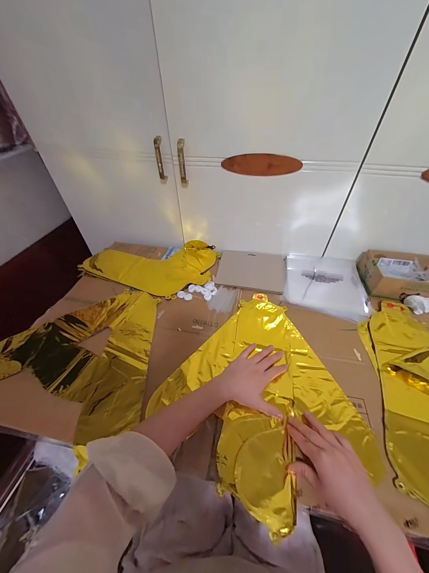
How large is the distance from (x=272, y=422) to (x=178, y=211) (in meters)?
0.618

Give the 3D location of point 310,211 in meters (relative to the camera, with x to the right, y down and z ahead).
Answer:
(0.285, -0.222, 0.641)

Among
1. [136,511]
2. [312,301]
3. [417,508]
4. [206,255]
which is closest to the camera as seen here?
[136,511]

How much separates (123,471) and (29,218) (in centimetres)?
117.8

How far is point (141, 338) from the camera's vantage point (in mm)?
510

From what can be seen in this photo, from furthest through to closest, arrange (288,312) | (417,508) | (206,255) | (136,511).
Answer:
(206,255) → (288,312) → (417,508) → (136,511)

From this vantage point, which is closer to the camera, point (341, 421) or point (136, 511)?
point (136, 511)

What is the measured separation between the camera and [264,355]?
46.9 cm

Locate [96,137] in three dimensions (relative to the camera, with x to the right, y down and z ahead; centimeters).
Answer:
(-35.0, -44.0, 64.1)

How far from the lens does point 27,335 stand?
0.529m

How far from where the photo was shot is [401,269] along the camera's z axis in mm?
645

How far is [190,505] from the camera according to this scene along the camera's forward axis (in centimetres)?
41.7

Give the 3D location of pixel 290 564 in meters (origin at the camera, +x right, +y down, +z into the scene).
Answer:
(0.129, 0.470, 0.368)

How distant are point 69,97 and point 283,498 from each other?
3.712 feet

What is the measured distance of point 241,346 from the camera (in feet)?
1.631

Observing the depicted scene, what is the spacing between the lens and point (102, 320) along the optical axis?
1.793 feet

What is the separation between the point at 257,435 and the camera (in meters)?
0.376

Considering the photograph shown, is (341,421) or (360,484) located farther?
(341,421)

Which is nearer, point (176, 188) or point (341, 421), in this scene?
point (341, 421)

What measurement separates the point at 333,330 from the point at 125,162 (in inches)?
29.86

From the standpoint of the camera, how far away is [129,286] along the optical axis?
63.0 cm

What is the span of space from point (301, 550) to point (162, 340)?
0.451 metres

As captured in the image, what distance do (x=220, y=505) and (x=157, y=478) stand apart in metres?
0.238
